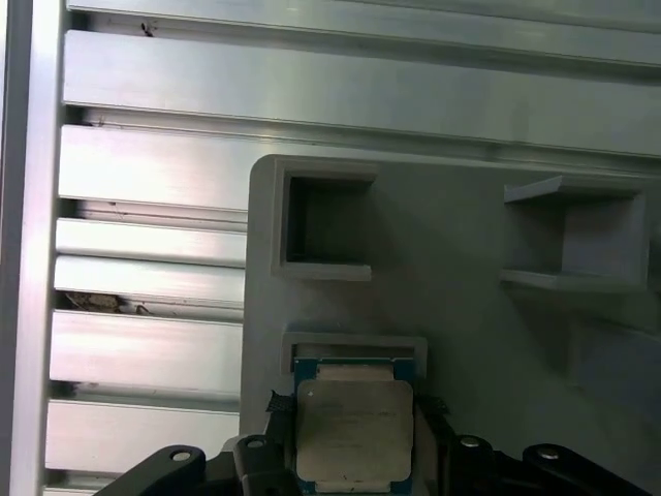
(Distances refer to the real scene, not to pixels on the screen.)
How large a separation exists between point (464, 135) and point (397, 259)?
0.062 metres

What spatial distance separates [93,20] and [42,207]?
0.083 m

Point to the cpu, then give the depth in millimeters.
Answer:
[354, 429], 148 millimeters

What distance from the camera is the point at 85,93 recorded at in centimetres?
17.2

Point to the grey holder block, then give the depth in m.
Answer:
[465, 310], 0.174 m

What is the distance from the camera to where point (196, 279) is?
0.178 m

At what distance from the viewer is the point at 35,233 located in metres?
0.174

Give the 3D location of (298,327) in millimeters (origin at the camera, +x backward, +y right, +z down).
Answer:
(-171, -12, 31)

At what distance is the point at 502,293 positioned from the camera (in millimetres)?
174

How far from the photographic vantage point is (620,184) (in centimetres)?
13.6

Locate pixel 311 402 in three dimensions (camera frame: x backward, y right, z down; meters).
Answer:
(-0.148, -0.006, 0.054)

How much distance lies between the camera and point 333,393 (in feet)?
0.486

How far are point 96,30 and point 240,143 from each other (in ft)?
0.263

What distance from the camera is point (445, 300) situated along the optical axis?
174 mm

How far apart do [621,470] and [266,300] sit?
0.574 feet

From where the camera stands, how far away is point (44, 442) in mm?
178
